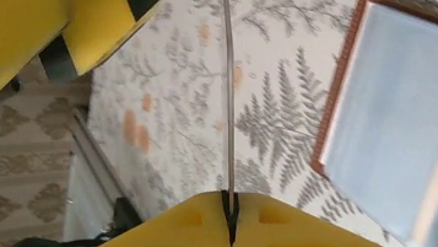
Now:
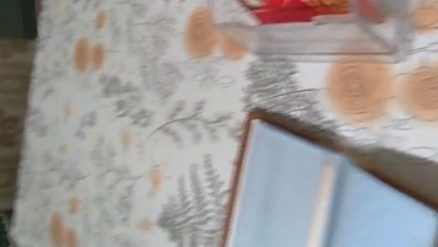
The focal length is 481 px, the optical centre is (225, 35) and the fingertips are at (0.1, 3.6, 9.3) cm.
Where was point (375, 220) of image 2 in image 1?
out of view
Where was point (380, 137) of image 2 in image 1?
out of view
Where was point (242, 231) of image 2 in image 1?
[342, 140]
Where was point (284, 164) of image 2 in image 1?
[410, 57]
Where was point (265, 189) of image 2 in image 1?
[380, 90]
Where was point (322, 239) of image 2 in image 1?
out of view
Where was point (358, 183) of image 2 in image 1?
out of view
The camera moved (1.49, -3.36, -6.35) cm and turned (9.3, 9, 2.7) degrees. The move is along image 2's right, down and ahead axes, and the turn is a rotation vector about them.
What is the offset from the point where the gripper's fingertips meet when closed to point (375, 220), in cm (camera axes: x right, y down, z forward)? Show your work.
Same point in image 1: out of view, so can't triangulate
Depth by eye ≈ 22.3 cm
Right of the camera = (x - centre x) × depth / focal length = (375 - 225) × 22.3 / 481 = 7.0 cm
Down from the camera = (y - centre y) × depth / focal length = (220 - 35) × 22.3 / 481 = 8.6 cm
Offset = (right, down, depth) - fingertips = (7.0, 8.6, 22.3) - (0.1, 3.6, 9.3) = (6.9, 5.0, 13.0) cm
Between the fingers? no
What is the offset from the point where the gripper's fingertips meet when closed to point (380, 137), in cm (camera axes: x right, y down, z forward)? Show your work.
Same point in image 1: out of view, so can't triangulate
Depth by eye ≈ 25.1 cm
Right of the camera = (x - centre x) × depth / focal length = (380 - 225) × 25.1 / 481 = 8.1 cm
Down from the camera = (y - centre y) × depth / focal length = (137 - 35) × 25.1 / 481 = 5.3 cm
Offset = (right, down, depth) - fingertips = (8.1, 5.3, 25.1) - (0.1, 3.6, 9.3) = (8.0, 1.7, 15.8) cm
Between the fingers? no
